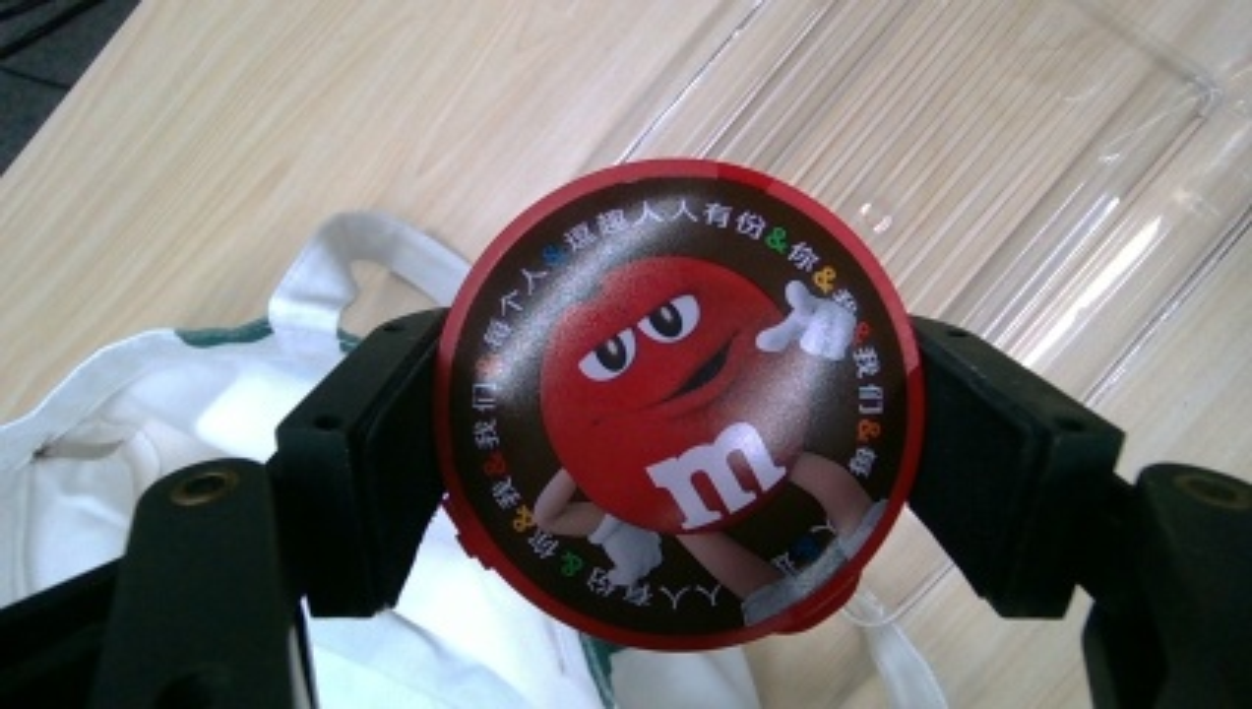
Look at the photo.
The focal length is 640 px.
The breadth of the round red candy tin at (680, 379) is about 5.8 cm.
